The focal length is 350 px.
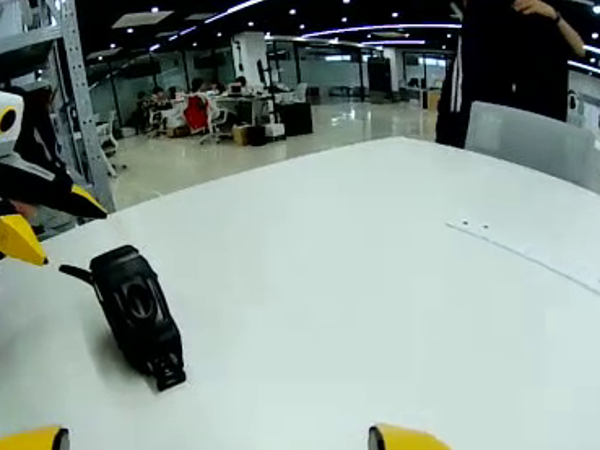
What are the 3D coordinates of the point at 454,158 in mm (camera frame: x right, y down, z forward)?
(427, -188, 863)

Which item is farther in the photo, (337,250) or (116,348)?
(337,250)

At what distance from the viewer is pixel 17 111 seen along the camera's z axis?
22.5 centimetres

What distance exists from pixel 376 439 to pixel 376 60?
7.240 metres

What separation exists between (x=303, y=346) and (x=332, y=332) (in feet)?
0.097

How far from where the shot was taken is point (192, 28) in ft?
18.400

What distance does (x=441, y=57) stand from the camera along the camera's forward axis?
19.039 feet

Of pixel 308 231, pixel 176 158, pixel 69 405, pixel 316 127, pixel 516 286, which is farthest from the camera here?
pixel 316 127

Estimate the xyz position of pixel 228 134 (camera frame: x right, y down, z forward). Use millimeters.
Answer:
(-1018, -1379, 4949)

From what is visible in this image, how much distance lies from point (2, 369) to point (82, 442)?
0.138 metres

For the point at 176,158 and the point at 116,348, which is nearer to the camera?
the point at 116,348

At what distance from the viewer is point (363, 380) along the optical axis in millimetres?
228

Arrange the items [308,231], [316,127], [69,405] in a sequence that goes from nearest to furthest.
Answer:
[69,405] → [308,231] → [316,127]

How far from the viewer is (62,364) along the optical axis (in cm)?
22.6

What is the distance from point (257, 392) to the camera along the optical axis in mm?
218

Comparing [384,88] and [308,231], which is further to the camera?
[384,88]

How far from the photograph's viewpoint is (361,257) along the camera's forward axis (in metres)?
0.389

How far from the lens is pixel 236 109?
493.0 cm

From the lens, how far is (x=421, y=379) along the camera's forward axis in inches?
8.90

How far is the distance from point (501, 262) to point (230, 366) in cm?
34.3

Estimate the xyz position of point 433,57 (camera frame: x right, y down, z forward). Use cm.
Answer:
(278.3, -331.1, 589.4)

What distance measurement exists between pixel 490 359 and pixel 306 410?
0.524ft

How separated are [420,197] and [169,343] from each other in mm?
484
